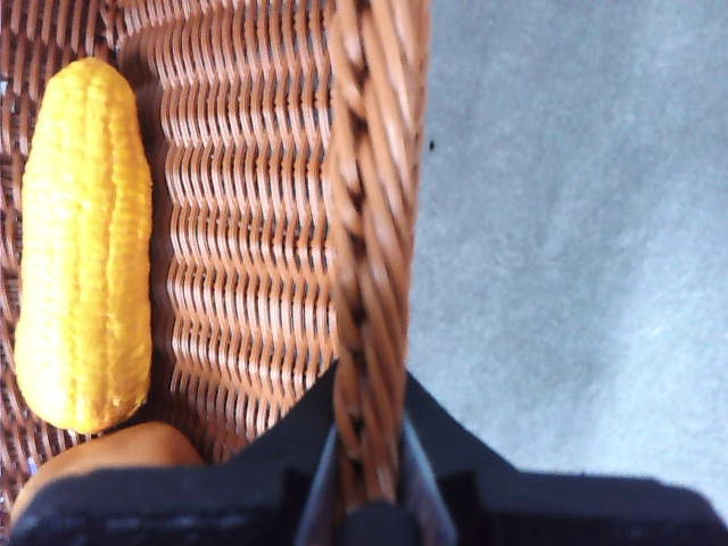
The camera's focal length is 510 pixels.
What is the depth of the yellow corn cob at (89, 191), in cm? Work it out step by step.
Actual size ≈ 14.2 cm
Edges: (78, 432), (96, 60)
Size in the image = √((96 - 78)² + (432 - 60)²) = 372 px
Distance from the camera = focal length × actual size / size in the image = 510 × 14.2 / 372 = 19.5 cm
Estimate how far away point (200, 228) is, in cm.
19.9
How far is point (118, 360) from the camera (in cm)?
19.9
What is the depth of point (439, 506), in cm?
6.7
